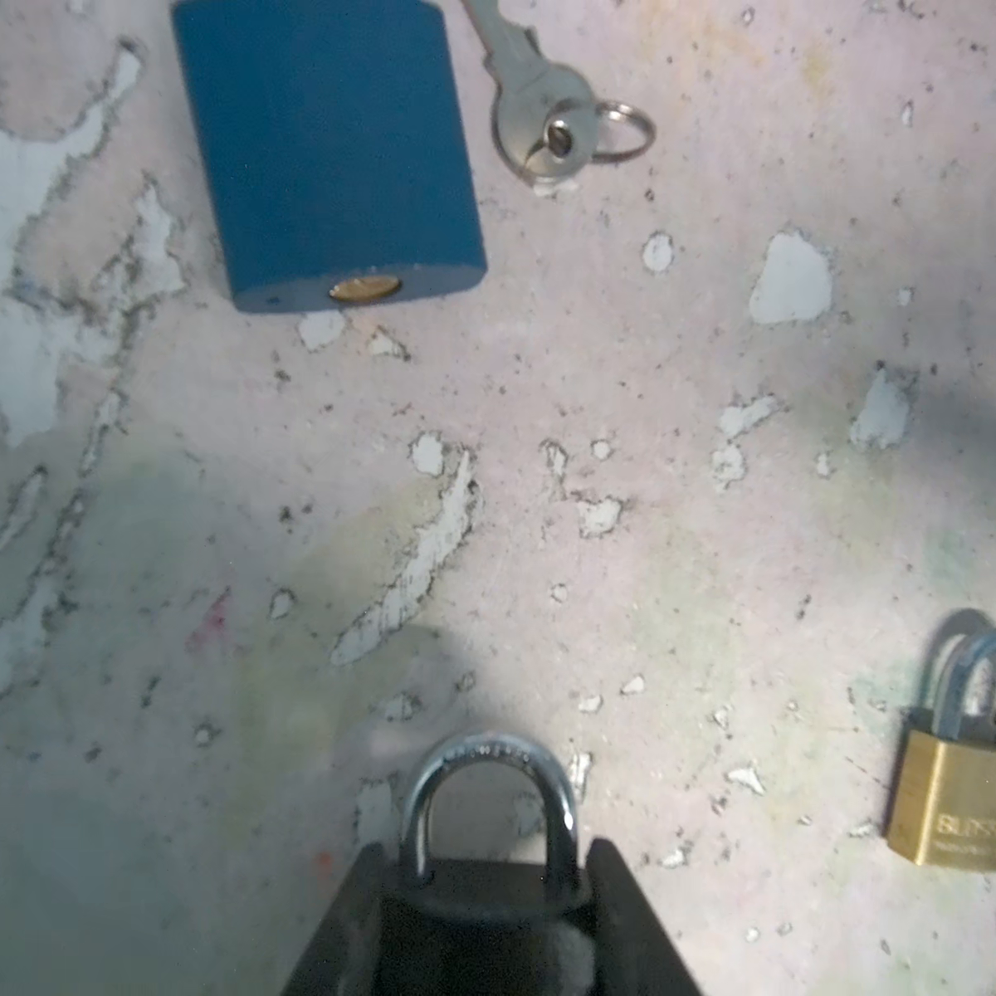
Reading the picture downward from its upper edge, which comes last, the black padlock at x=487, y=905 or the blue padlock at x=327, y=146?
The black padlock
Sweeping your gaze from the left side of the picture, which of the black padlock at x=487, y=905 or the brass padlock at x=960, y=802 would you notice later?
The brass padlock
Shifting the blue padlock at x=327, y=146 which way, left or right in the camera view, would widen the horizontal gap between it and the loose key at x=539, y=113?
Left
Would `dist(the black padlock at x=487, y=905) < dist(the brass padlock at x=960, y=802)` evaluate to true, with dist measured from the camera?
Yes
Suppose this photo were printed on window glass so it reads correctly from indoors. Seen from indoors, is the blue padlock at x=327, y=146 to the left or right of the brass padlock at x=960, y=802?
Left
